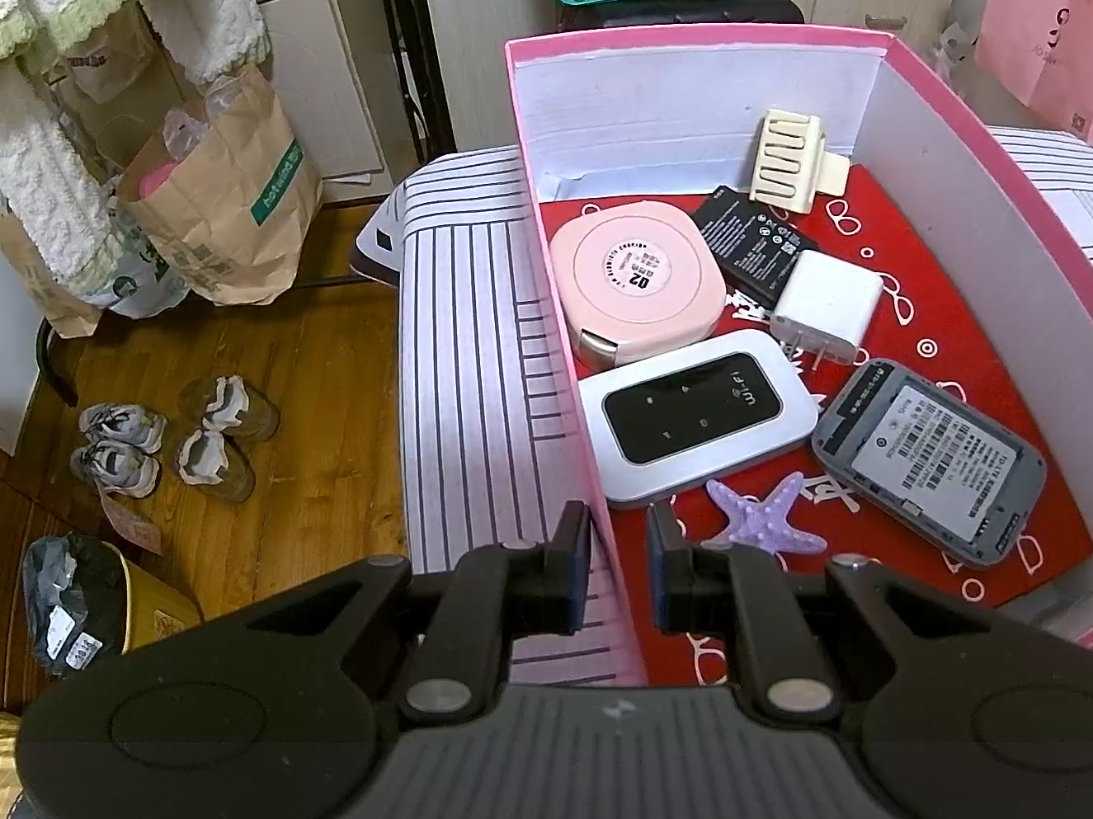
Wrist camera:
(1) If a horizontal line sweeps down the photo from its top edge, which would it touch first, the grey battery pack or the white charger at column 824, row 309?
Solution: The white charger
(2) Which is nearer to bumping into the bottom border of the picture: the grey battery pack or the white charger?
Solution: The grey battery pack
